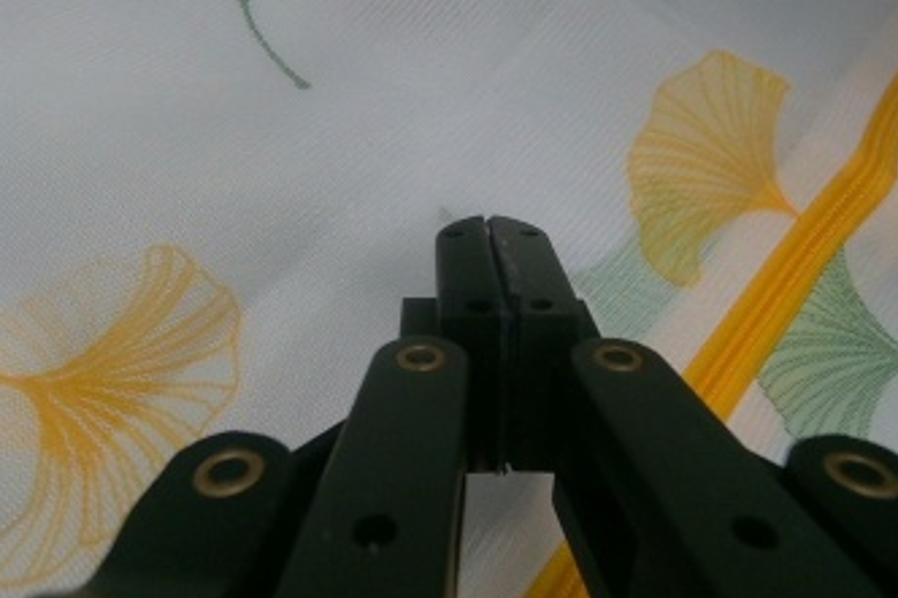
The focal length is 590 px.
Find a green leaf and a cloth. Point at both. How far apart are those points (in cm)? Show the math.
Green leaf: at (834, 363), depth: about 11.6 cm
Cloth: at (190, 142), depth: about 11.7 cm
Difference in the image plane: about 13.6 cm
Depth difference = 11.7 - 11.6 = 0.1 cm
Distance = sqrt(difference in the image plane^2 + depth difference^2) = sqrt(13.6^2 + 0.1^2) = 13.6 cm
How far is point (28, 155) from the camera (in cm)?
11.2
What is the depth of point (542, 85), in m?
0.131
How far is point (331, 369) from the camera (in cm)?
10.4
